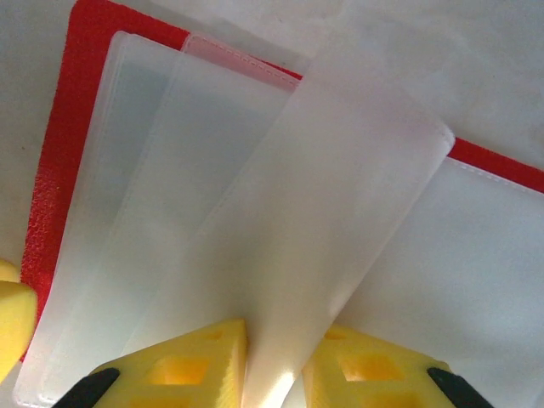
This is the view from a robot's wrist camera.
Relative to the camera, the red cover at 59,153 sits at a depth of 8.6 centimetres.
Relative to the camera, the surface at 263,136 sits at a depth of 7.8 centimetres.
Relative to the camera, the surface at 531,280 sits at a depth of 7.8 centimetres.
Relative to the camera, the surface at 449,377 sits at a depth of 6.0 centimetres.
Relative to the camera, the surface at 31,99 sits at a depth of 8.6 centimetres.
Relative to the camera, the surface at 26,354 sits at a depth of 9.4 centimetres.
The distance from the surface at 348,74 to the red cover at 59,153 is 7.5 centimetres.
The surface at 102,210 appears at a camera distance of 8.4 centimetres.
